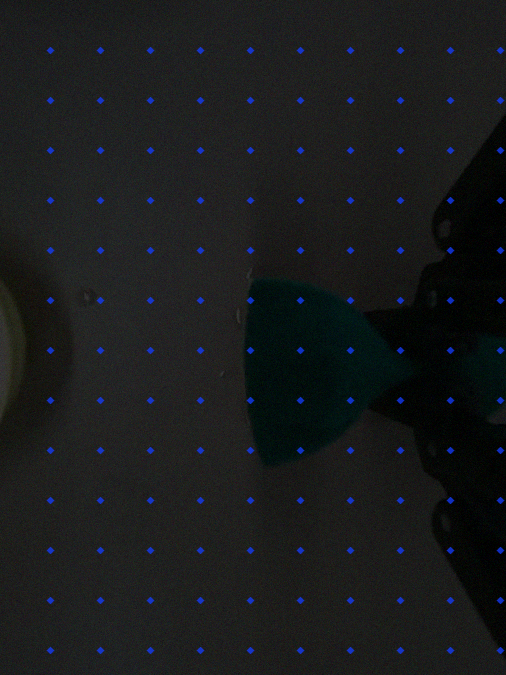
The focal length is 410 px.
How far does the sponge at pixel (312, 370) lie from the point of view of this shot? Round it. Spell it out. Five inches.
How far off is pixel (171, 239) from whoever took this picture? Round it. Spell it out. Seven inches.
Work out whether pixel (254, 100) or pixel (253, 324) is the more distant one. Pixel (254, 100).
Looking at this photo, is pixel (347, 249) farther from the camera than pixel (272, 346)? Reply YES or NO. YES.
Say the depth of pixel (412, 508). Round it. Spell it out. Eight inches.
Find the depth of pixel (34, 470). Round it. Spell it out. Seven inches.
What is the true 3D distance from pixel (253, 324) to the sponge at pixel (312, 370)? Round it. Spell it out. One inch.
